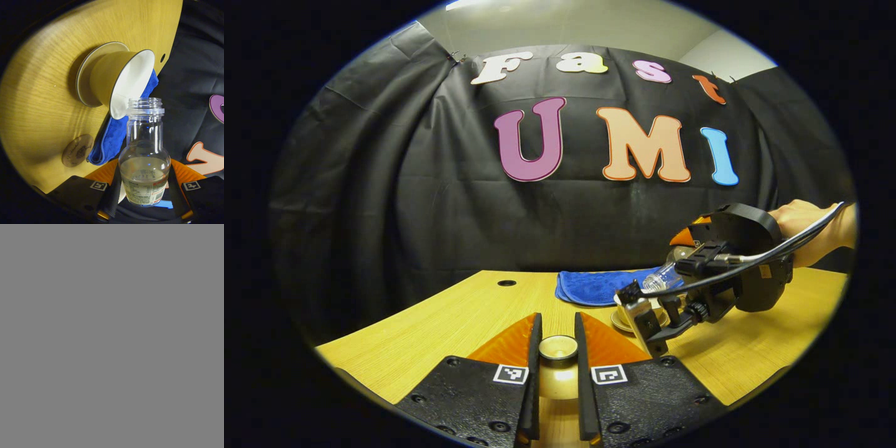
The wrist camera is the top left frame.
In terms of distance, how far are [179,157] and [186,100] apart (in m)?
0.31

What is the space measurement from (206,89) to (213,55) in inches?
11.22

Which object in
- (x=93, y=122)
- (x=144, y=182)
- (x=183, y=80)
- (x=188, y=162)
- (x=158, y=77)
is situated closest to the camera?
(x=144, y=182)

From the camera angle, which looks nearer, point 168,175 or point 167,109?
point 168,175

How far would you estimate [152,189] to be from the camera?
2.81 inches

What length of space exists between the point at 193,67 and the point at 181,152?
50.6cm

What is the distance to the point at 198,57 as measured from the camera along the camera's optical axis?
0.32 metres

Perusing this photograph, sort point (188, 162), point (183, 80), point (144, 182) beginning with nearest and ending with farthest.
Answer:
point (144, 182) → point (188, 162) → point (183, 80)

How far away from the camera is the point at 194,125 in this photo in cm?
33.7

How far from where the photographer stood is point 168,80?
0.41m

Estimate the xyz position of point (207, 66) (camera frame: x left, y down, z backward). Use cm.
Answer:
(-50.3, -31.5, -31.3)

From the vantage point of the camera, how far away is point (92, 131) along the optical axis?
233mm

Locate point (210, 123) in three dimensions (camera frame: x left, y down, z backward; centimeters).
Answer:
(-46.4, 6.5, -30.1)

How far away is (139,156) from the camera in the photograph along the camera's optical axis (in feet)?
0.29

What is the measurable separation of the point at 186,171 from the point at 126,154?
0.07 metres

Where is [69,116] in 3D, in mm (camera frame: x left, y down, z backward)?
(73, 8, -158)

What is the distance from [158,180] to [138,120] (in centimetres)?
7.6

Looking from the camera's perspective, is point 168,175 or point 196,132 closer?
point 168,175

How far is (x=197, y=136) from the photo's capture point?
1.036 feet

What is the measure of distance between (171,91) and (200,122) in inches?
9.09

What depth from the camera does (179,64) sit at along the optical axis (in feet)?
1.22

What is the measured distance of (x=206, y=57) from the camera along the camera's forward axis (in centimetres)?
28.7

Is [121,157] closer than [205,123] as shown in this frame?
Yes
